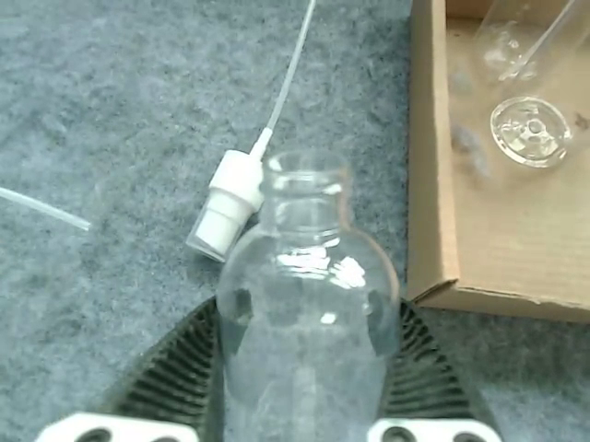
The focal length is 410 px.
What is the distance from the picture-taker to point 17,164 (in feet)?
0.590

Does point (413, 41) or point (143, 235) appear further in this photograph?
point (413, 41)

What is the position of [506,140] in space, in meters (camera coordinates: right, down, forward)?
(0.091, -0.037, 0.190)

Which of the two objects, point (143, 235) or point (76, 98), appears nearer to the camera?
point (143, 235)

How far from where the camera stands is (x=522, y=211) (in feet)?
0.586

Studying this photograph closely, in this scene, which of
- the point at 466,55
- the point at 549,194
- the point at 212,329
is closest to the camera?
the point at 212,329

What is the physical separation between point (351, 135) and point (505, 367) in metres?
0.114

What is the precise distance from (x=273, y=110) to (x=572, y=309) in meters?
0.142

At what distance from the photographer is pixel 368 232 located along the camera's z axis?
0.569 feet

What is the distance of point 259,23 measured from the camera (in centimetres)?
21.1

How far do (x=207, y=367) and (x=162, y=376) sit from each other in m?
0.011

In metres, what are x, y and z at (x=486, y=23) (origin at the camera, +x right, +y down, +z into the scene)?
(0.090, -0.098, 0.207)

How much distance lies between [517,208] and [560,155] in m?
0.036

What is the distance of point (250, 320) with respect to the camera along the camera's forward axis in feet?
0.341

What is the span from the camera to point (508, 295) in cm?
12.7

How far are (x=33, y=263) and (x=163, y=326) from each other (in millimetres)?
59

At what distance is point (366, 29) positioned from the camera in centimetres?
21.1

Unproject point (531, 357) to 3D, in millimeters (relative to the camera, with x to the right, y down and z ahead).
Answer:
(86, 52, 159)

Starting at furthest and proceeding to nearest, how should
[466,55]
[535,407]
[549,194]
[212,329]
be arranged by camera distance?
[466,55], [549,194], [535,407], [212,329]

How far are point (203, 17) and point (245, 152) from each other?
81 millimetres

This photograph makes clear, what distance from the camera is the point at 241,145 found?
0.611 feet

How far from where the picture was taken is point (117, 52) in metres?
0.202

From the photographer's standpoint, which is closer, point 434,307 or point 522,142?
point 434,307
